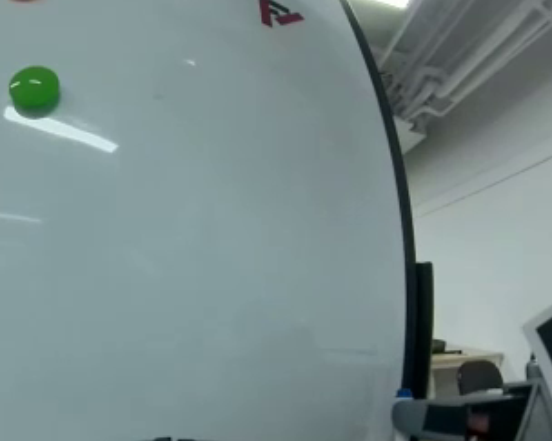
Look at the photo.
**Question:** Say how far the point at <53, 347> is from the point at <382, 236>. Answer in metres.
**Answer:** approx. 0.284 metres

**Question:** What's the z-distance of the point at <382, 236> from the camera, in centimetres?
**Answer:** approx. 27.9 centimetres

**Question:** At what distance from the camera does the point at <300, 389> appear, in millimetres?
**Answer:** approx. 179 millimetres

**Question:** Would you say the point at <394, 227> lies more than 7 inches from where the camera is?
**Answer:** yes

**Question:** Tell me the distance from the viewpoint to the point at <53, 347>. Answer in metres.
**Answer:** approx. 0.094 metres

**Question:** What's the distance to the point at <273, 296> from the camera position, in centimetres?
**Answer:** approx. 18.3 centimetres

